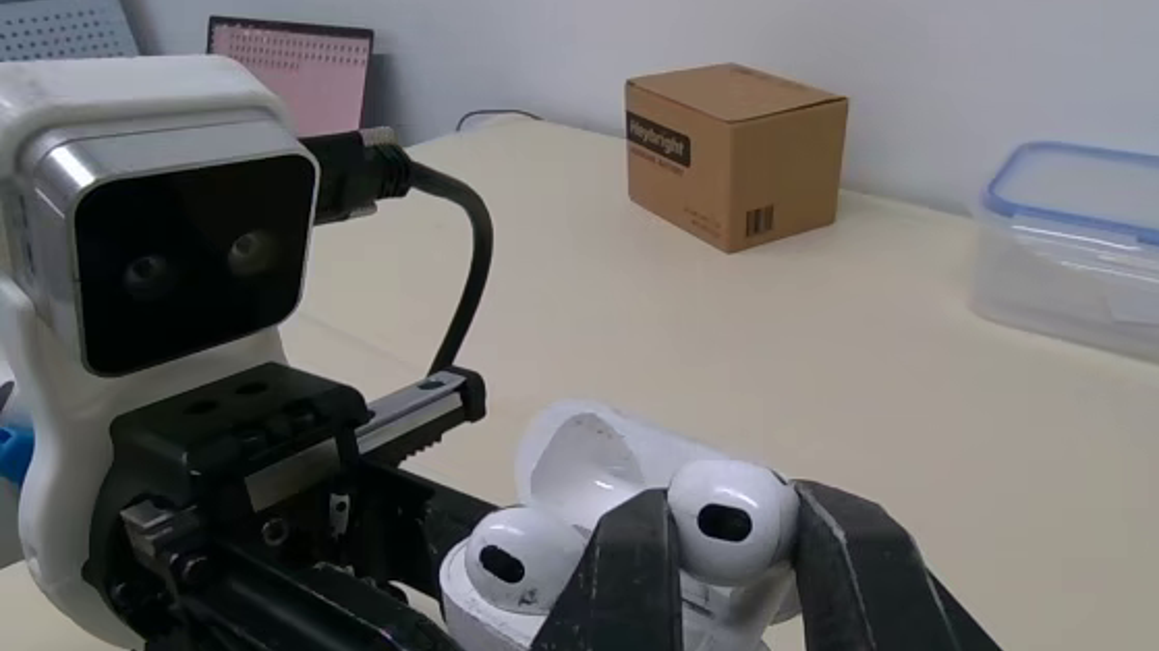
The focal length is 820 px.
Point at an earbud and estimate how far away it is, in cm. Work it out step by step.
Location: (523, 552)
Edges: (495, 606), (542, 513)
Apparent size = sqrt((542 - 495)**2 + (606 - 513)**2) = 104 px
Real size ~ 1.3 cm
Depth = focal length * real size / apparent size = 820 * 1.3 / 104 = 10.2 cm
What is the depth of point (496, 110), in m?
0.888
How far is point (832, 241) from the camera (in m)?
0.602
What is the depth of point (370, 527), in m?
0.167
